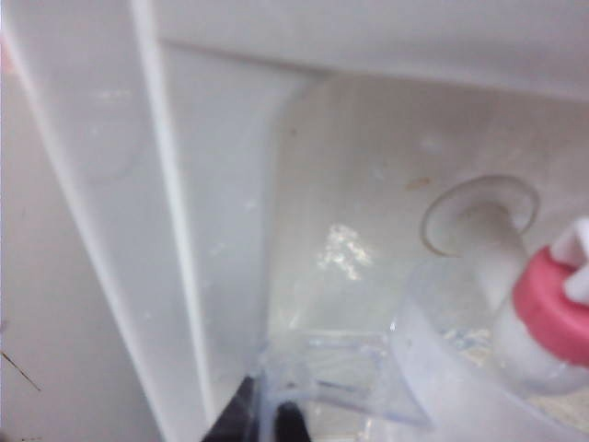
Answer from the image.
### What's the camera's distance to the point at (517, 324) (cm)? Tell me briefly.
8.5 centimeters, roughly.

### Is the point at (569, 345) more distant from the camera than 4 centimeters?
yes

### what depth is the point at (269, 410) at
Report lengths in cm. Tell me briefly.
Estimated at 8.2 centimeters.

### Is it more than 16 centimeters from the camera to the point at (532, 338)?
no

